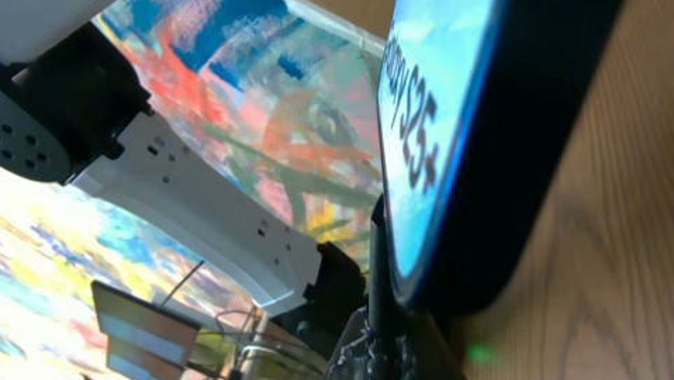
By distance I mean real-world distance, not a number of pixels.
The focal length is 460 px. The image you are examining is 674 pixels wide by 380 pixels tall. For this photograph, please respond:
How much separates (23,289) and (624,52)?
2626mm

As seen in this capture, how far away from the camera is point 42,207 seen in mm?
1668

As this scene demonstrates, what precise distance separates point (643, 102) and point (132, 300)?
67.04 inches

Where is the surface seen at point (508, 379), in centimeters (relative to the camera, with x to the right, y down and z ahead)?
(13.5, 14.8, 35.0)

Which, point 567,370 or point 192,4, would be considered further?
point 192,4

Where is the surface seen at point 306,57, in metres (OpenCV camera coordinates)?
(-0.061, -0.272, 0.934)

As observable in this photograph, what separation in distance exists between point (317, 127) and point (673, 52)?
812 millimetres

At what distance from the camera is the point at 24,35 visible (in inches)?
9.95

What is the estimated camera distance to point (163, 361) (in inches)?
79.56

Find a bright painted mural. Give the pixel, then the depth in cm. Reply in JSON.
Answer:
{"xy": [242, 80], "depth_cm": 102.8}

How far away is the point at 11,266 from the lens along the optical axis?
2.109m

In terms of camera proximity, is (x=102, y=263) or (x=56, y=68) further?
(x=102, y=263)

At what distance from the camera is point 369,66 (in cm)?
91.0

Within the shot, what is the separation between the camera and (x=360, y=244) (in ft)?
4.501

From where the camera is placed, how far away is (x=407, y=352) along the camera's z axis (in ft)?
0.245

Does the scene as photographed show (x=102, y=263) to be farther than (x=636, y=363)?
Yes

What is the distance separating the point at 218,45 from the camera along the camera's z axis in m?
0.973

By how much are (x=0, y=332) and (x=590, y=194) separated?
11.251 feet
